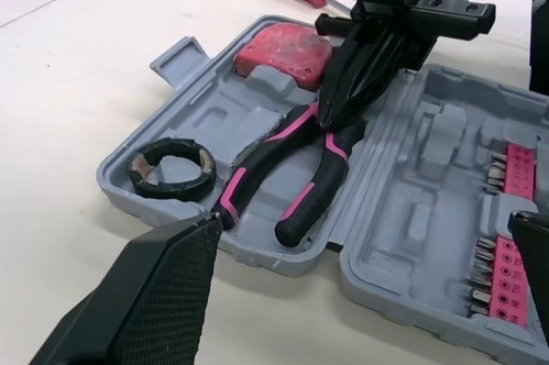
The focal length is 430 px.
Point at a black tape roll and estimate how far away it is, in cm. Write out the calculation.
Location: (147, 157)
Opposite edges: (129, 166), (214, 172)
Size in the image = √((214 − 129)² + (172 − 166)²) = 85 px
True size ≈ 4.4 cm
Distance = focal length × true size ÷ size in the image = 430 × 4.4 ÷ 85 = 22.3 cm
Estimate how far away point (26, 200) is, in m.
0.222
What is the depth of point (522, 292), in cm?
18.9
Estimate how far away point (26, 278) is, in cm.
19.3
